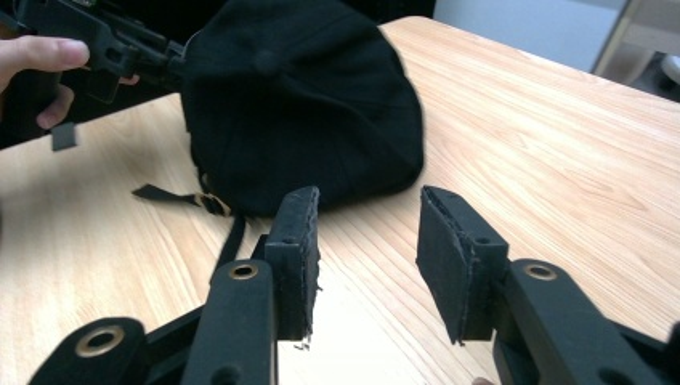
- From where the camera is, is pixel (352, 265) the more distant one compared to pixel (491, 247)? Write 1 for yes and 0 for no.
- 1
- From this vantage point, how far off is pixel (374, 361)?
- I'd estimate 18.8 centimeters.
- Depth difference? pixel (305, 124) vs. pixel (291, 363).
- It's 5.7 centimeters farther away.
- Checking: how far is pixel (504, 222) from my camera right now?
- About 25.4 centimeters.
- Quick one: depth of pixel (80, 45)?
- I'd estimate 21.3 centimeters.
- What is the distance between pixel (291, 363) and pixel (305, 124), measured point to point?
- Roughly 15.2 centimeters in a straight line.
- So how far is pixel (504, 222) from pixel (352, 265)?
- Roughly 11.8 centimeters in a straight line.
